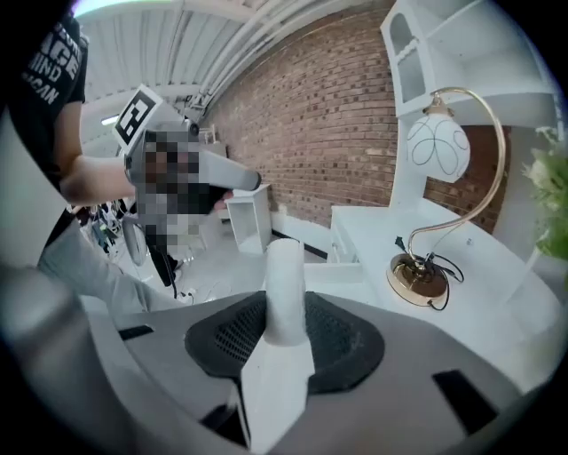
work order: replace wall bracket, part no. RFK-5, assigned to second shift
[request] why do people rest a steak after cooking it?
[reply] resting helps the meat hold on to more of its juices when you cut it.
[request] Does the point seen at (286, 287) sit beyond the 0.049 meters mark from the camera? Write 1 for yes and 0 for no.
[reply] 1
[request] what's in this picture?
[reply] a fisheye view from a gripper shows a person holding a device with a square marker on it, near a brick wall and a white desk with a gold lamp.
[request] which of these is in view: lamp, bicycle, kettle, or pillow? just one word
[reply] lamp
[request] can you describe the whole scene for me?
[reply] it's an indoor space with a brick wall and a white ceiling with exposed pipes. on the right is a white desk and hutch with a gold, curved-neck lamp and some green leaves at the edge. on the left, someone in a dark shirt with white lettering is holding a device, and part of the gripper fills the bottom of the view.
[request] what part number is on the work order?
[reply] RFK-5
